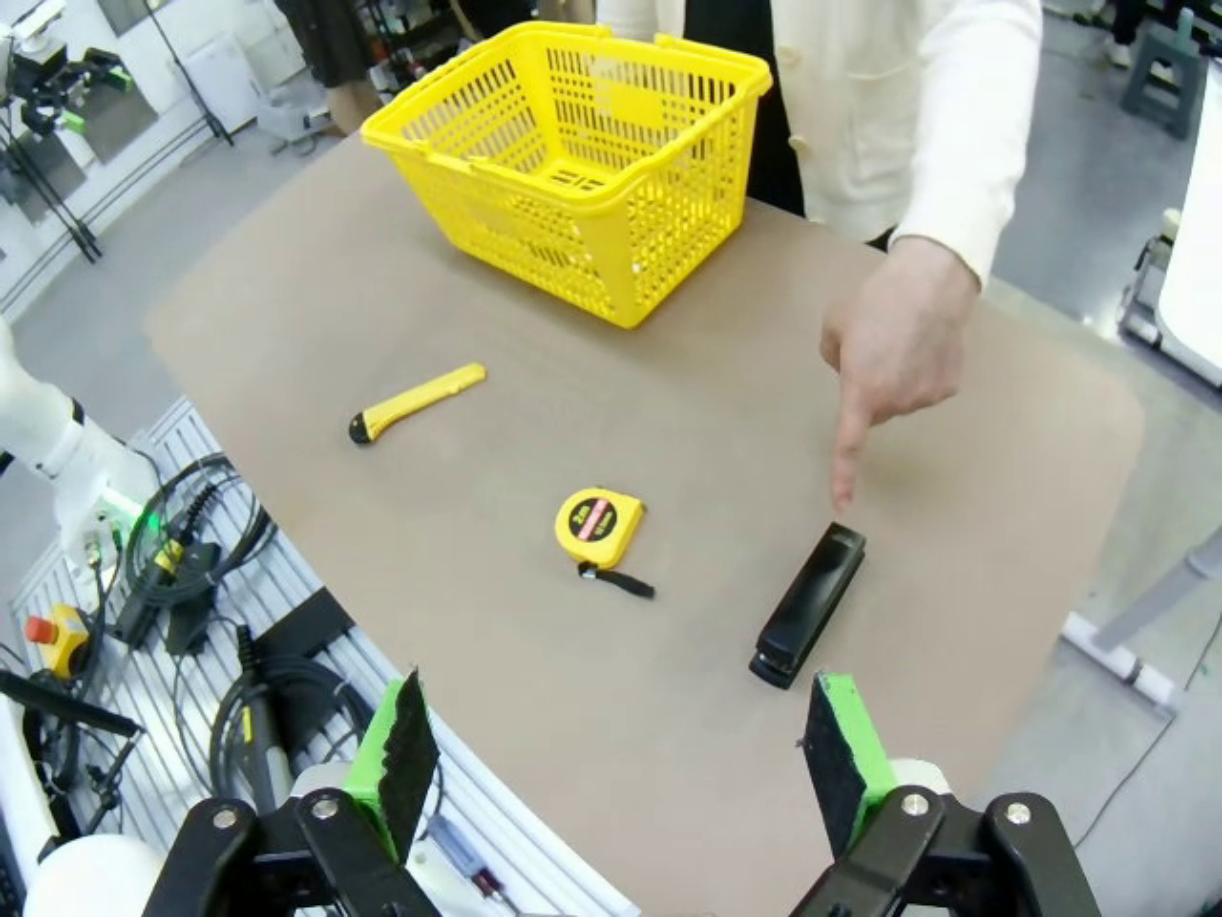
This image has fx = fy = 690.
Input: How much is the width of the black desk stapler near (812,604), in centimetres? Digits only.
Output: 3.5
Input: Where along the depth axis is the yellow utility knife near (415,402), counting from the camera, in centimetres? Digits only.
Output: 64.7
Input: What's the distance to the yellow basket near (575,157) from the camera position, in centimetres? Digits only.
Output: 79.5
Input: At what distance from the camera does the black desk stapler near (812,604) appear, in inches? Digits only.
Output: 17.4
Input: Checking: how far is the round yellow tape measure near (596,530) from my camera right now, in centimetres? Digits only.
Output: 52.6
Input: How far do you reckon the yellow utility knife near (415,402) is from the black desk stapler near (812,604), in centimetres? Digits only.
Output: 41.2
